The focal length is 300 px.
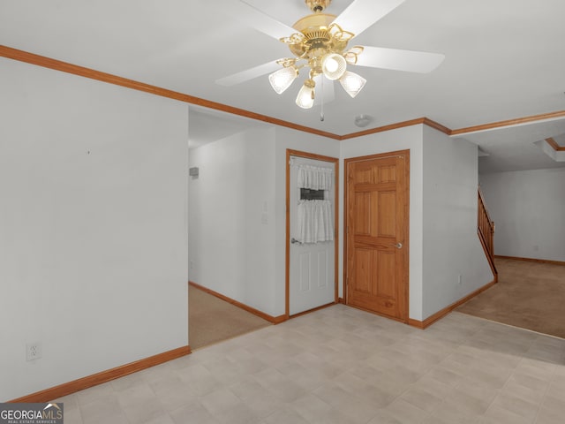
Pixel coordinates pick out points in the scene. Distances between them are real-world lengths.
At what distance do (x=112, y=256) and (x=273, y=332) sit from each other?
1891 mm

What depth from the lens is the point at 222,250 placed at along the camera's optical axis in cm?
462

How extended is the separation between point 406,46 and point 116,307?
9.65 ft

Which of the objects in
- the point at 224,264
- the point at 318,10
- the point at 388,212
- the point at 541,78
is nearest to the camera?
the point at 318,10

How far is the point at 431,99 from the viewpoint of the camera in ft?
9.58

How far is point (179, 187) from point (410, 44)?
2.22 metres

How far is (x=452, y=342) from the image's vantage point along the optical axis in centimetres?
318

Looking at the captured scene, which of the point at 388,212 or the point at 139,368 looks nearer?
the point at 139,368

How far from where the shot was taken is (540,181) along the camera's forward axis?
7.59 metres

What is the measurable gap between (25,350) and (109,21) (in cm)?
226

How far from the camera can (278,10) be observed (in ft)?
5.33

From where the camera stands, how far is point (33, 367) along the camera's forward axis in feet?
6.99

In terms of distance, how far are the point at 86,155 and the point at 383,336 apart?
337 centimetres

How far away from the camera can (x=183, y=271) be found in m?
2.90

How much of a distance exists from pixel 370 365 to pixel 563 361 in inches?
72.0

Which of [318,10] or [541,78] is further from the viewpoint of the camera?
[541,78]

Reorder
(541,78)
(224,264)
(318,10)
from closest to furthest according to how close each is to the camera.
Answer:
(318,10) < (541,78) < (224,264)

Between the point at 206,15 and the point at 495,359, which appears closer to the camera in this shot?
the point at 206,15

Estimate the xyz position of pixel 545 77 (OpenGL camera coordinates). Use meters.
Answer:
(2.13, 1.09, -2.42)

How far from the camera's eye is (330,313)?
13.3ft

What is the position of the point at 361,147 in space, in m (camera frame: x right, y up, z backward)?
(1.10, 0.89, -4.17)

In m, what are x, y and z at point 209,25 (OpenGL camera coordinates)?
(-0.43, 1.09, -1.75)

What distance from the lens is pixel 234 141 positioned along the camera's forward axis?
4363 millimetres
